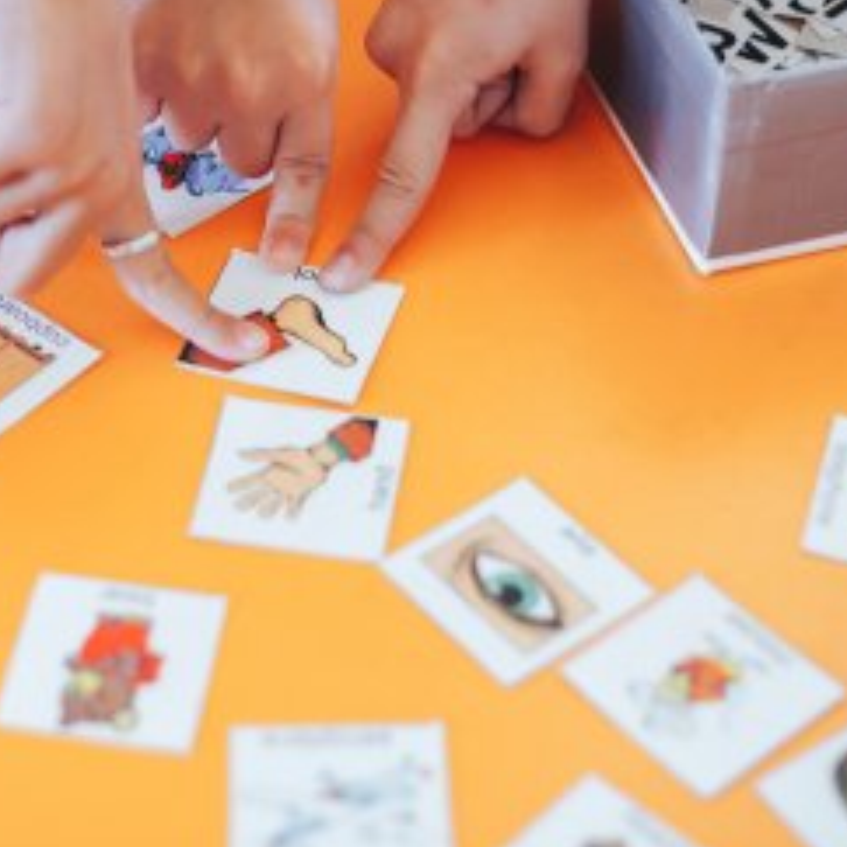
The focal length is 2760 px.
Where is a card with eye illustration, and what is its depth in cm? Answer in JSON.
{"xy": [516, 582], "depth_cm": 81.4}
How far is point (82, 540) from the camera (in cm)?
82.9
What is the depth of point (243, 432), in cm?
85.6
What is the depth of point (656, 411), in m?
0.856
